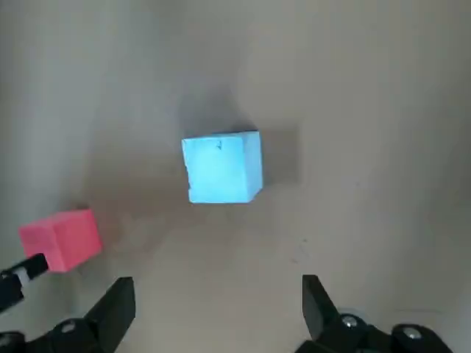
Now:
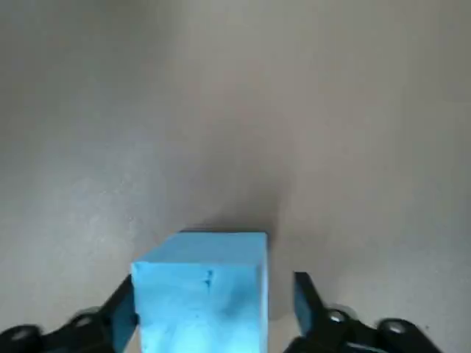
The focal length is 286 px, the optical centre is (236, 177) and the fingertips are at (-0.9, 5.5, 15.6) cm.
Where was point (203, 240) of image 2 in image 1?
[221, 135]
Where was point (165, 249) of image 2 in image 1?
[199, 137]
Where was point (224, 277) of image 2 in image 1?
[227, 144]
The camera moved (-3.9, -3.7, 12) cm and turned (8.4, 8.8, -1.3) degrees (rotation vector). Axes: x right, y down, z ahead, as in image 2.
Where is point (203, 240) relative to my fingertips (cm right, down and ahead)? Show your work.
In image 1: (221, 135)
Lens distortion: small
Corrected for the turn = (221, 135) rotated by (-8.4, -8.8, 1.3) degrees = (177, 176)
Shift in y = 176 - 240 = -64 px
Pixels from centre = 176 - 177 = -1 px
Depth = (focal length * move down - pixels from centre * move ahead) / shift = (286 * (-3.7) - (-1) * 12) / (-64) = (-1058.2 - (-12)) / (-64) = -1046.2 / (-64) = 16.3 cm
Right of the camera = (x - centre x) * depth / focal length = (203 - 236) * 16.3 / 286 = -1.9 cm
Down from the camera = (y - centre y) * depth / focal length = (240 - 177) * 16.3 / 286 = 3.6 cm
From the fingertips = (right, down, depth) - fingertips = (-1.9, 3.6, 16.3) - (-0.9, 5.5, 15.6) = (-1.0, -1.9, 0.7) cm
Between the fingers? maybe
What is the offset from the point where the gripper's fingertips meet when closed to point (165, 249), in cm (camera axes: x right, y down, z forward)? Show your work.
In image 1: (199, 137)
Lens distortion: small
Corrected for the turn = (199, 137) rotated by (-8.4, -8.8, 1.3) degrees = (154, 177)
Shift in y = 177 - 249 = -72 px
Pixels from centre = 177 - 177 = 0 px
Depth = (focal length * move down - pixels from centre * move ahead) / shift = (286 * (-3.7) - 0 * 12) / (-72) = (-1058.2 - 0) / (-72) = -1058.2 / (-72) = 14.7 cm
Right of the camera = (x - centre x) * depth / focal length = (165 - 236) * 14.7 / 286 = -3.6 cm
Down from the camera = (y - centre y) * depth / focal length = (249 - 177) * 14.7 / 286 = 3.7 cm
From the fingertips = (right, down, depth) - fingertips = (-3.6, 3.7, 14.7) - (-0.9, 5.5, 15.6) = (-2.7, -1.8, -0.9) cm
Between the fingers? no
